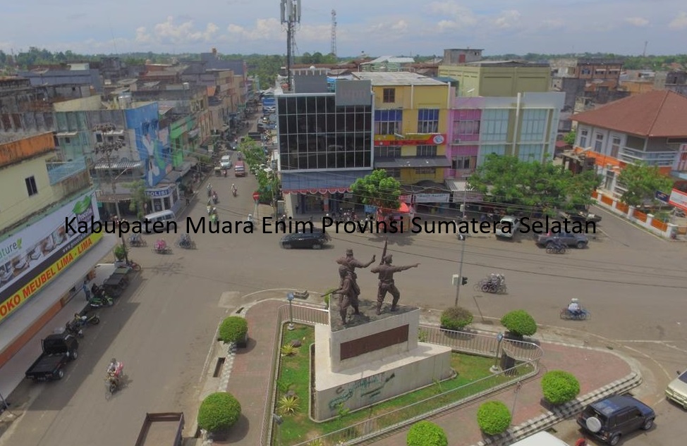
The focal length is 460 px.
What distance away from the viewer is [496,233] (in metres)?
33.7

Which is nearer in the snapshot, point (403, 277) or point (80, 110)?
point (403, 277)

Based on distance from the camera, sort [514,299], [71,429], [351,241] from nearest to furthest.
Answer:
[71,429]
[514,299]
[351,241]

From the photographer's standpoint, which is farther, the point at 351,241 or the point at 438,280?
the point at 351,241

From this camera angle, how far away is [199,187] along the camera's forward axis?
4847cm

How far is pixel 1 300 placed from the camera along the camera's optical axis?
60.1 feet

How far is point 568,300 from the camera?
968 inches

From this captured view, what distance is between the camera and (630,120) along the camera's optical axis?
42844 mm

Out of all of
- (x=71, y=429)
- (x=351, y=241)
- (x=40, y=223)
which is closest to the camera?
(x=71, y=429)

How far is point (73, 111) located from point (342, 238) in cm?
2302

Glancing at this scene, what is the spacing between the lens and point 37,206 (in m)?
21.7

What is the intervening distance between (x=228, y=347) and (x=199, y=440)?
17.8 ft

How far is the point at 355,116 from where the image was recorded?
36.5 metres

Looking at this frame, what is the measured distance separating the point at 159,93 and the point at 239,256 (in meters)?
34.5

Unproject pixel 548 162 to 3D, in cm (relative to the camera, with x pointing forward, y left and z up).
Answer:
(3678, -1655, 490)

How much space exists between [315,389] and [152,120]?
32531 mm

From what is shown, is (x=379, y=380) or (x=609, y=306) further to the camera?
(x=609, y=306)

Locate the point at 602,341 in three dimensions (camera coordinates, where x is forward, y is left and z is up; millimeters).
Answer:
(20953, -11895, -5453)

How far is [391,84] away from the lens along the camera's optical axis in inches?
1479

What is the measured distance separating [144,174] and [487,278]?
1124 inches

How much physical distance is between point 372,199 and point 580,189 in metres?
15.5

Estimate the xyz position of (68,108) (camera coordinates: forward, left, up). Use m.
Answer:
(41.03, 24.82, 10.30)

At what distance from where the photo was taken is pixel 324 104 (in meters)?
35.7
